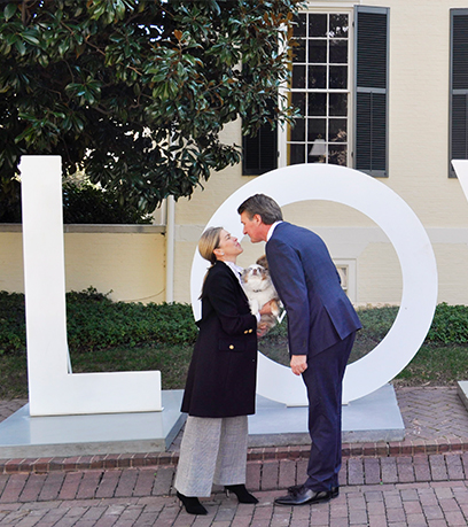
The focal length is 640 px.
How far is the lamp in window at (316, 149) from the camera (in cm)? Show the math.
Edge pixels: (318, 138), (318, 162)
True size ≈ 38.3 cm
Size in pixels = 162 - 138 = 24 px
Depth = focal length · true size / size in pixels = 640 · 38.3 / 24 = 1021.3 cm
